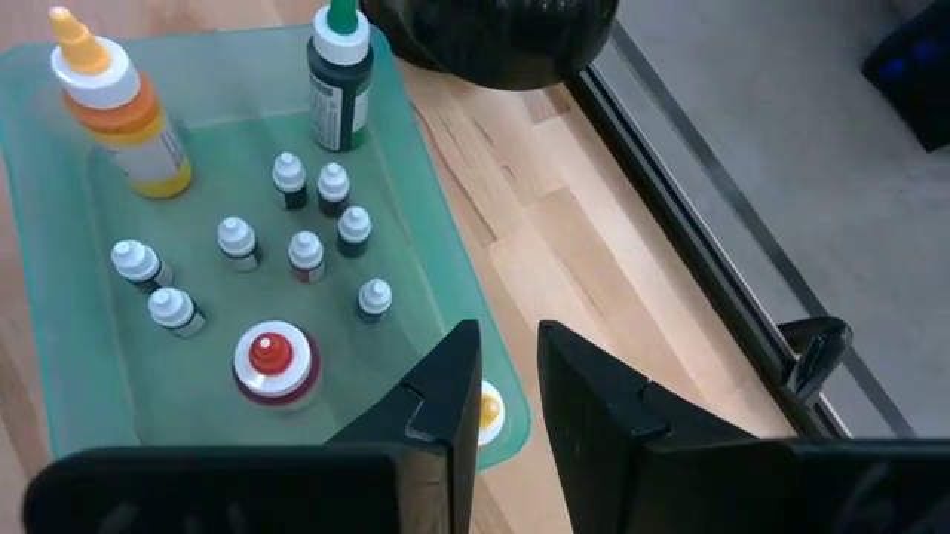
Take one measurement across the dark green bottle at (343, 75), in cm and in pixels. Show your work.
Physical size ≈ 3.2 cm
Edges: (309, 75), (371, 75)
Size in pixels = 371 − 309 = 62 px
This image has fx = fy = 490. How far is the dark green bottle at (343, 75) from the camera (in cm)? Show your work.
Distance from the camera = focal length × physical size ÷ size in pixels = 490 × 3.2 ÷ 62 = 25.3 cm
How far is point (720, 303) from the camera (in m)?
0.357
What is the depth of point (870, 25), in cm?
218.0
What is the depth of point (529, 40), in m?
0.242
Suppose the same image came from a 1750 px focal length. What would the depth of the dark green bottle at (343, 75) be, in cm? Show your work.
Distance from the camera = focal length × physical size ÷ size in pixels = 1750 × 3.2 ÷ 62 = 90.3 cm
